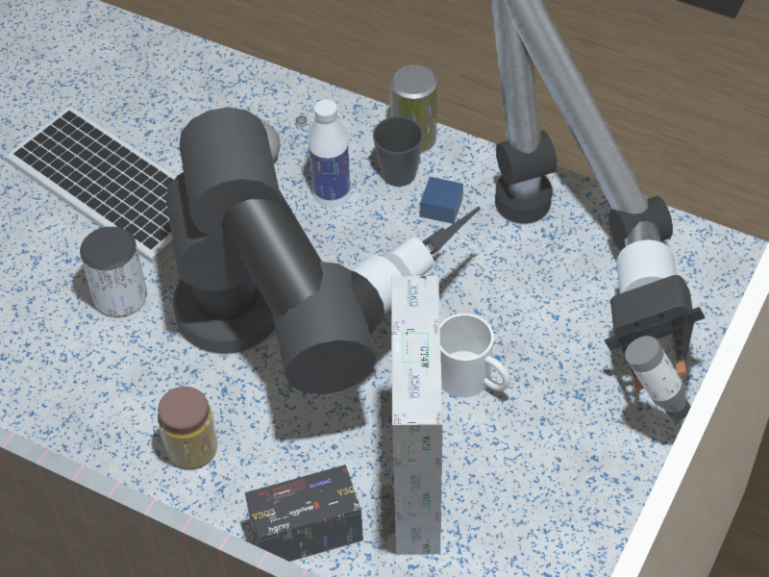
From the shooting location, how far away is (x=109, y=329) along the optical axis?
6.952 feet

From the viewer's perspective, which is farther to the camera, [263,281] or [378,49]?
[378,49]

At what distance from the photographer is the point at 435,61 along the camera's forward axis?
3.33 metres

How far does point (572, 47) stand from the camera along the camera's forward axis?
10.987ft

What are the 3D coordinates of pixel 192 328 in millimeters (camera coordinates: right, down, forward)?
(-252, 52, 2074)

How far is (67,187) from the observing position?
225.1 cm

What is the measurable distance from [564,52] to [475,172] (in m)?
0.30

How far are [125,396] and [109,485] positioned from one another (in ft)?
1.37

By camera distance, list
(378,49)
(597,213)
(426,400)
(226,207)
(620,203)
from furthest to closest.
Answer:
1. (378,49)
2. (597,213)
3. (620,203)
4. (226,207)
5. (426,400)

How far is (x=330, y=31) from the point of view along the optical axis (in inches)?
133.62

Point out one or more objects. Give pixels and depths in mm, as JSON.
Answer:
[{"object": "bottle", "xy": [658, 376], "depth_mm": 1866}, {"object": "can", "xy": [416, 99], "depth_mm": 2205}]

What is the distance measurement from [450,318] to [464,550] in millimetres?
298

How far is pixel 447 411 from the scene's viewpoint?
6.658 feet

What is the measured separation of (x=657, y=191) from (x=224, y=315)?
4.245 ft

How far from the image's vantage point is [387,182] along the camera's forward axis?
2.26 m

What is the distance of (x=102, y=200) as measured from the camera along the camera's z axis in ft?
7.33

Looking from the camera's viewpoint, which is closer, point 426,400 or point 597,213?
point 426,400

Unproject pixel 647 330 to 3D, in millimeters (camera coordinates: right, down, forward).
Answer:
(327, 52, 1963)
